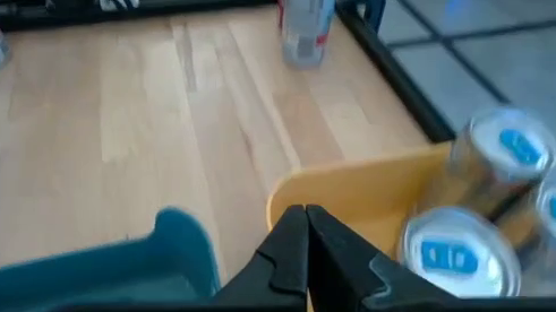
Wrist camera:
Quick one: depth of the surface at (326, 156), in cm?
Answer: 37.9
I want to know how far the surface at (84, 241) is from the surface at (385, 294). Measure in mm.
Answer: 306
